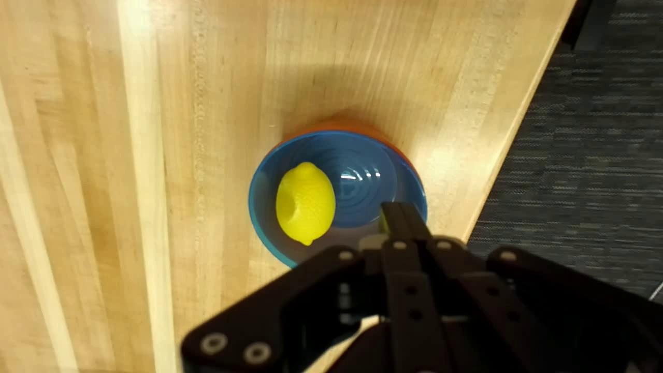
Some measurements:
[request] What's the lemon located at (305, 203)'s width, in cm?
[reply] 4.7 centimetres.
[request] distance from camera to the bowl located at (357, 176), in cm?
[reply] 28.9 centimetres.
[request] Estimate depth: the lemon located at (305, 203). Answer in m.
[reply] 0.259 metres.
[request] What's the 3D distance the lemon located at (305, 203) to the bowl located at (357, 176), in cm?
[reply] 5.1 centimetres.
